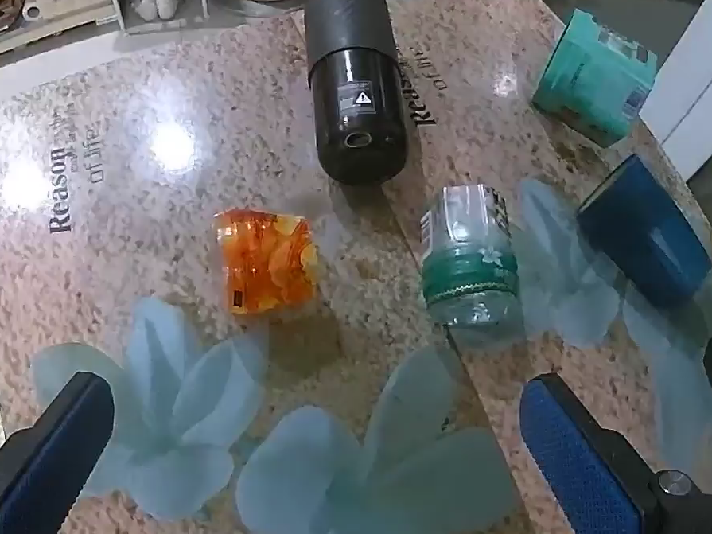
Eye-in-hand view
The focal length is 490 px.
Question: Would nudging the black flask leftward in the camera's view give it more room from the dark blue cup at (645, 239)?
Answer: Yes.

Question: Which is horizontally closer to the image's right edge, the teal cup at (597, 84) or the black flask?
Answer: The teal cup.

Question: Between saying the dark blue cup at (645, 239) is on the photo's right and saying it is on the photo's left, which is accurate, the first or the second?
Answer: The first.

